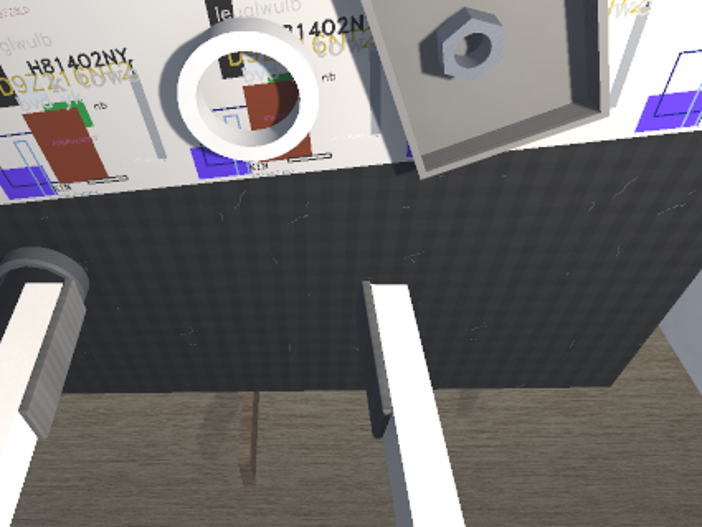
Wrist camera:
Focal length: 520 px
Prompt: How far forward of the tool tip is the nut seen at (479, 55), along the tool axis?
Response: Looks like 0.267 m.

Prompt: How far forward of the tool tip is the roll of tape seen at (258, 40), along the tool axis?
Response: Looks like 0.261 m.

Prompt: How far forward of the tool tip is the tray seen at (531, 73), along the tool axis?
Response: Looks like 0.276 m.

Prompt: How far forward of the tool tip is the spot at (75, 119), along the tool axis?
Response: Looks like 0.288 m.

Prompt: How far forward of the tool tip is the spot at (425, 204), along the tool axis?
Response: Looks like 0.278 m.

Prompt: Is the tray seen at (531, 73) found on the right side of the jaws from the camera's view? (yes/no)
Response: yes

